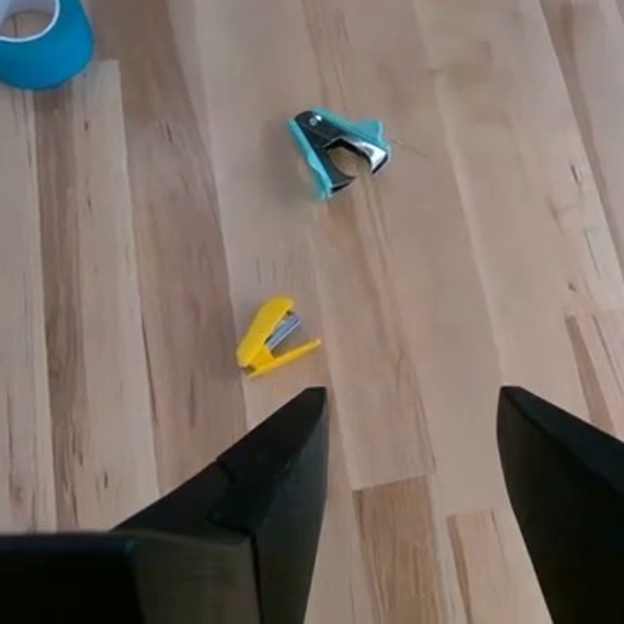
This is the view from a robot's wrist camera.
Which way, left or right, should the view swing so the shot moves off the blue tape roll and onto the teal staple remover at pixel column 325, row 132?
right
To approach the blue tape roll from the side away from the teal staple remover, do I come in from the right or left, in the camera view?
left
